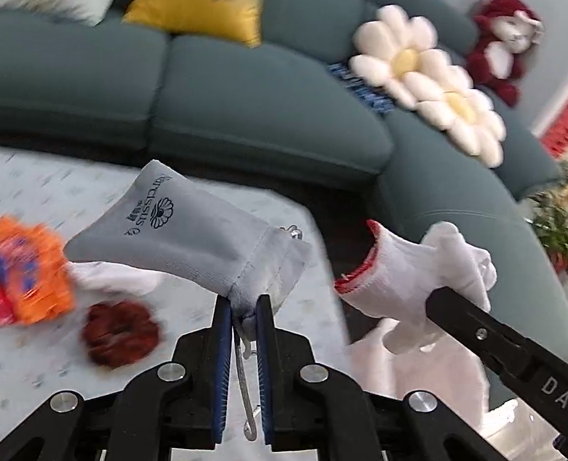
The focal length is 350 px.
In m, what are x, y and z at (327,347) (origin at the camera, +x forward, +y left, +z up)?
(0.434, -0.058, -0.150)

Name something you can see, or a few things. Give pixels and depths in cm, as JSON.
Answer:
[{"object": "soft grey drawstring cloth pouch", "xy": [184, 235], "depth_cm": 14.1}, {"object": "crinkly orange snack wrapper", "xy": [24, 279], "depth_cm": 27.8}]

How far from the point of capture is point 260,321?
109mm

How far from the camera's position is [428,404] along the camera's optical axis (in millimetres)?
73

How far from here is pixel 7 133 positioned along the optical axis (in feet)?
2.251

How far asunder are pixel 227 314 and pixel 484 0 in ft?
7.094

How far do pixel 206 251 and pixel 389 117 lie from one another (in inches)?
45.71

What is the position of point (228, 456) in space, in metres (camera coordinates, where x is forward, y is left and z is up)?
(0.299, 0.049, -0.230)

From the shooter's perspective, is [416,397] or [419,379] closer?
[416,397]

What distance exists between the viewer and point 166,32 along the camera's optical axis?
943 mm

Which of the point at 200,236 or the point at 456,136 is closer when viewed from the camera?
the point at 200,236

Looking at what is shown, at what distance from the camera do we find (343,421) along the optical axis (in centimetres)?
6.8

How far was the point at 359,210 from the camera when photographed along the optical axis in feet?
4.634

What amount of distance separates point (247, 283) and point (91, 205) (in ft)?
1.203

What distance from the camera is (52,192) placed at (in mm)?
392

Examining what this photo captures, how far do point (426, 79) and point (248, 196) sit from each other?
1.162 metres

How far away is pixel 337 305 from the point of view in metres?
0.487

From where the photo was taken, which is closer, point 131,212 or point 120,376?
point 131,212
